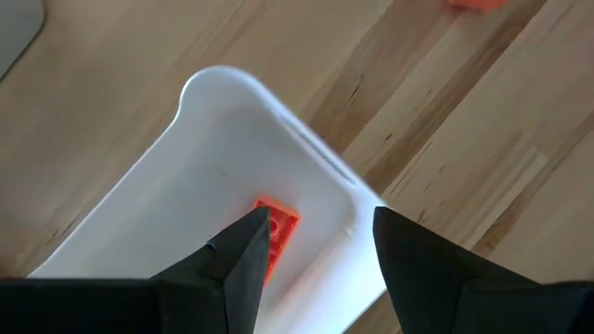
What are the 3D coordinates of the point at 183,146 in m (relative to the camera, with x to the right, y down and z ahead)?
(-0.082, -0.017, 0.213)

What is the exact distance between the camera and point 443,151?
229 millimetres

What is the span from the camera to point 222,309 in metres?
0.06

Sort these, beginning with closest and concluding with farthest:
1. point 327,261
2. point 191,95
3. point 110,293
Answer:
1. point 110,293
2. point 191,95
3. point 327,261

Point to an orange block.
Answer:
[277, 231]

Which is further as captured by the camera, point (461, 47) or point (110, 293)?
point (461, 47)

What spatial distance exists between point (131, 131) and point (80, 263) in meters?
0.10

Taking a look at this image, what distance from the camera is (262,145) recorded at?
21.7cm

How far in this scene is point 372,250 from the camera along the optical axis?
0.23m

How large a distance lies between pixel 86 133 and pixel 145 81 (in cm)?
5.5

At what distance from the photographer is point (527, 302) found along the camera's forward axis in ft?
0.15

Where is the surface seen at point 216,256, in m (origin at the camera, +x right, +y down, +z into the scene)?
(-0.018, 0.019, 0.067)

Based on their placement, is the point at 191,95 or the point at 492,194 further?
the point at 492,194

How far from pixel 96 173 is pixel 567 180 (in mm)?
362

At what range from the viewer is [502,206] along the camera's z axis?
0.784 ft

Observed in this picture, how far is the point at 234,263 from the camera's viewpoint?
0.06 metres

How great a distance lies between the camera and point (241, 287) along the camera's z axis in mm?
67

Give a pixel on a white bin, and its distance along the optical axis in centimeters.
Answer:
(186, 213), 21.9 centimeters

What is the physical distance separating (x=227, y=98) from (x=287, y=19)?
6.9 centimetres
